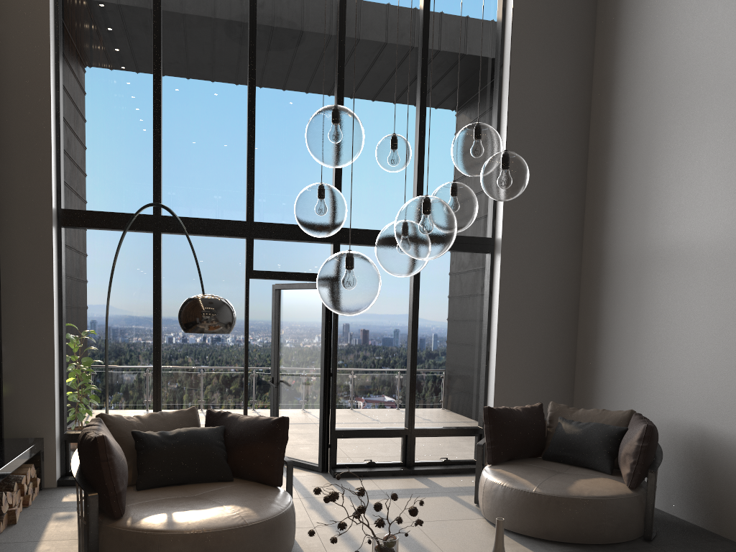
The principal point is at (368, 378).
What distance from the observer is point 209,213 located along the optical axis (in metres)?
6.08

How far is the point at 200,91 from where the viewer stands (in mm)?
5956

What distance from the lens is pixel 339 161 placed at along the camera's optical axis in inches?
98.7

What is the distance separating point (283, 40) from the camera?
6097 millimetres

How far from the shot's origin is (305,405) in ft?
22.1

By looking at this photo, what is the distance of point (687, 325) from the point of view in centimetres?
530

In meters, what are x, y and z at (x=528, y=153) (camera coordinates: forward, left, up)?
(6.53, -1.67, 2.34)

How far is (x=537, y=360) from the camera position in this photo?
6783mm

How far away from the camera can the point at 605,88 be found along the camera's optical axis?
642 cm

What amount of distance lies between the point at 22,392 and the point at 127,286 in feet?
4.35

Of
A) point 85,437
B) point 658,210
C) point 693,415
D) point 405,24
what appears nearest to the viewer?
point 85,437

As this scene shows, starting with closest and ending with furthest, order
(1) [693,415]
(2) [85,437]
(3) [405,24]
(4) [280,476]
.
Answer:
(2) [85,437], (4) [280,476], (1) [693,415], (3) [405,24]

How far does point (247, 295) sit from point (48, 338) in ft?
5.94

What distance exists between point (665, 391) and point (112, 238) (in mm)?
5221

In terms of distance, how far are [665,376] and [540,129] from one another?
288 cm

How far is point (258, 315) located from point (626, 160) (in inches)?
720

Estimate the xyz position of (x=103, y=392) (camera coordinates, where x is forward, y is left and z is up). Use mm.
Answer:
(5999, 2519, -137)

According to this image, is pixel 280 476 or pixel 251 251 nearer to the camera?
pixel 280 476

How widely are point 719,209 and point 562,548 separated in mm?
2937

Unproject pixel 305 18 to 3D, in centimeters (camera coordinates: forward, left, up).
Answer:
(612, 61, 350)

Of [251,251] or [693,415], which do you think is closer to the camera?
[693,415]

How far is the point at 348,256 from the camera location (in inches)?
88.7

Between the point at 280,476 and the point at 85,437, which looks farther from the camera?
the point at 280,476
